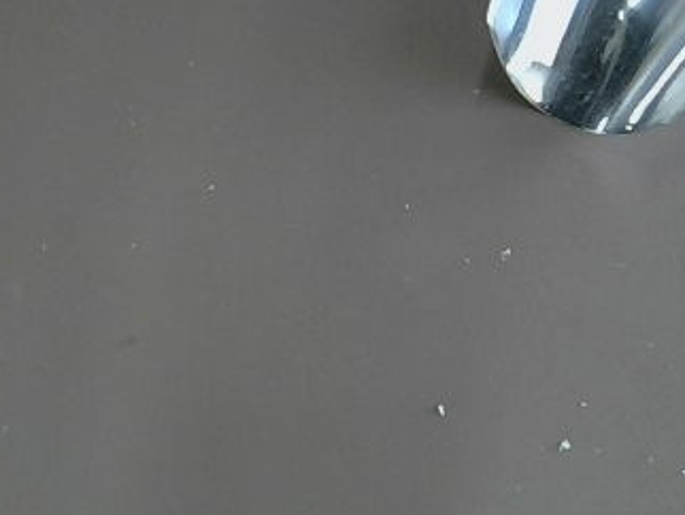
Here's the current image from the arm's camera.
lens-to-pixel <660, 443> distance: 30 centimeters
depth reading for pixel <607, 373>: 31 centimeters
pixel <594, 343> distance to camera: 31 centimeters
